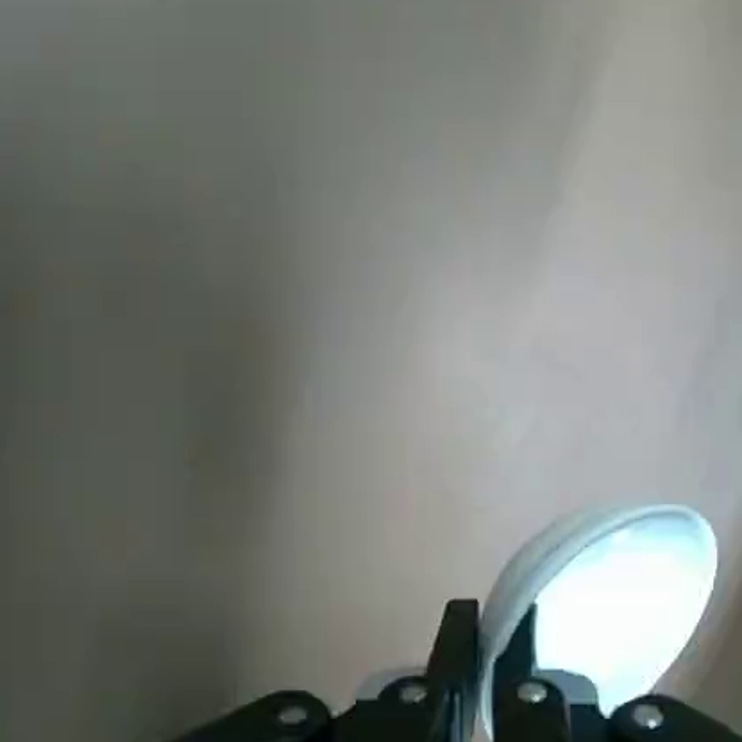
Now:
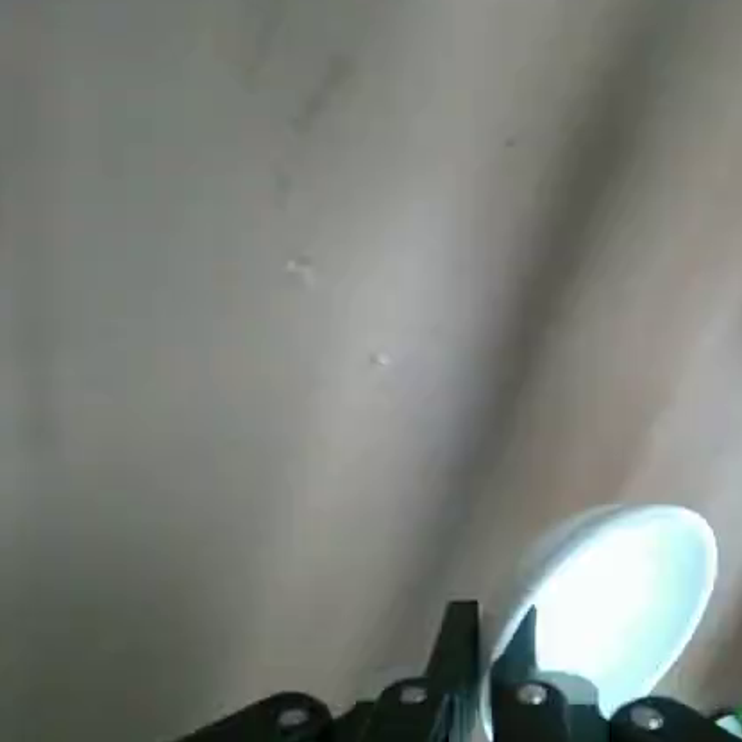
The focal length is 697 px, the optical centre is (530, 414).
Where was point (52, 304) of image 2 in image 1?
out of view
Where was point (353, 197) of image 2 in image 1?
out of view
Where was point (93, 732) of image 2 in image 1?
out of view
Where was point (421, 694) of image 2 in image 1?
on the gripper
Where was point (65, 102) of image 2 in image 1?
out of view
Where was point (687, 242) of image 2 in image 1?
[510, 148]
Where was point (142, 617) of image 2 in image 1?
out of view
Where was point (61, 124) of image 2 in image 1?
out of view
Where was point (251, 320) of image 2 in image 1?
out of view
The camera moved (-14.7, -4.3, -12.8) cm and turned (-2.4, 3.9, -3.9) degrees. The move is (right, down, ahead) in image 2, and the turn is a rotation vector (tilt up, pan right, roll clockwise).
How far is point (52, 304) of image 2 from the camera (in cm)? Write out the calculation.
In image 1: out of view, so can't triangulate
Depth ≈ 30.3 cm
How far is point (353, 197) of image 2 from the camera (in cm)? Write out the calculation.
In image 1: out of view, so can't triangulate
Depth ≈ 36.0 cm
